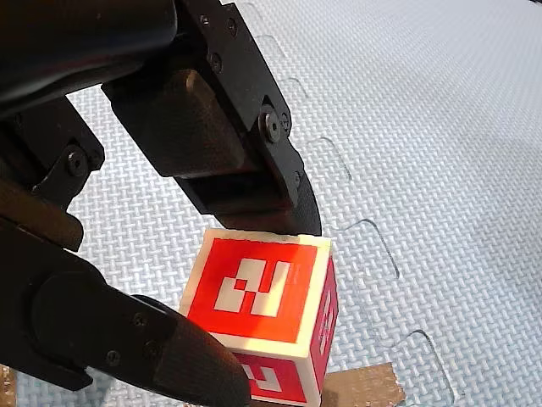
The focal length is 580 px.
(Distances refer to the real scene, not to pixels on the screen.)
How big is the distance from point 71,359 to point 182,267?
118 mm

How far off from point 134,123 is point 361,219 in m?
0.138

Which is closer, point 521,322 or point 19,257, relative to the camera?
point 19,257

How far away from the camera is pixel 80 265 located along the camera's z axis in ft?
0.290

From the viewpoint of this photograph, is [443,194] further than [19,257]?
Yes

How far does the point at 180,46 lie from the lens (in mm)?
103

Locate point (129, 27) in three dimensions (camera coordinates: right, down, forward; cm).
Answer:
(-1.6, -3.0, 8.1)

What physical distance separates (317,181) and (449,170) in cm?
7.0

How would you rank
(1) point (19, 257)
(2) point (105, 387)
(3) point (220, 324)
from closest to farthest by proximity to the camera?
(1) point (19, 257)
(3) point (220, 324)
(2) point (105, 387)

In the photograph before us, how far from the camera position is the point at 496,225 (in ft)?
0.771

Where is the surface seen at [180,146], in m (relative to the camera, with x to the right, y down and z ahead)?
(-0.012, -0.017, 0.117)

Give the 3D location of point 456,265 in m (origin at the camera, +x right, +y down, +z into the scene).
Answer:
(0.087, 0.015, 0.215)

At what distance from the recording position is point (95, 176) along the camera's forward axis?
9.31 inches

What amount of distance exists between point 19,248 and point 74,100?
0.699 ft

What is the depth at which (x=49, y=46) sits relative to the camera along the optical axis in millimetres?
70

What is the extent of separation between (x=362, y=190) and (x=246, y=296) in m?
0.125

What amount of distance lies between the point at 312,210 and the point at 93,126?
0.148 meters

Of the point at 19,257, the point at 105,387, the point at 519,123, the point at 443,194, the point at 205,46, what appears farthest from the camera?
the point at 519,123

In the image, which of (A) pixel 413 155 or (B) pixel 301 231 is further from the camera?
(A) pixel 413 155

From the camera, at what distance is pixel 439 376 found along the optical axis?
0.178m

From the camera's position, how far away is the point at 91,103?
0.276 meters

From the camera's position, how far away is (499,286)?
209 millimetres

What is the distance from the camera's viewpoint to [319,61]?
12.94 inches
